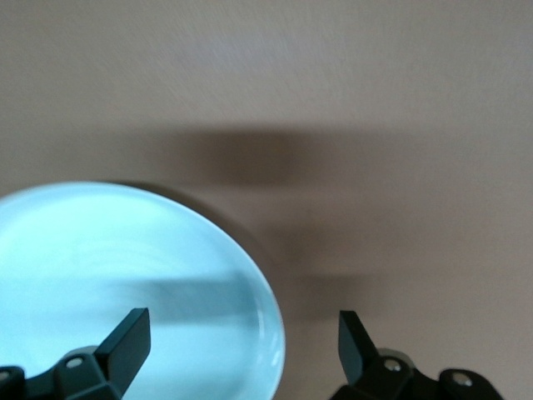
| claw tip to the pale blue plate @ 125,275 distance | 72 millimeters |
